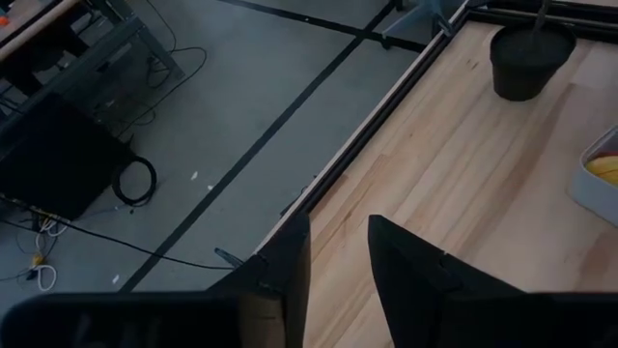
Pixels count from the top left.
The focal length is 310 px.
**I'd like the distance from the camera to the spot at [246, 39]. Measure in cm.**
257

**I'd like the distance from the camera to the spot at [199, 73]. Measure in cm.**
251

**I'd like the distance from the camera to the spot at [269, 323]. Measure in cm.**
5

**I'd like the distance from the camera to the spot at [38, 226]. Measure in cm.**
207

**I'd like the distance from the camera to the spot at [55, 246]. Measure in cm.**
199

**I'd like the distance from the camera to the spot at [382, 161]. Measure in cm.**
61

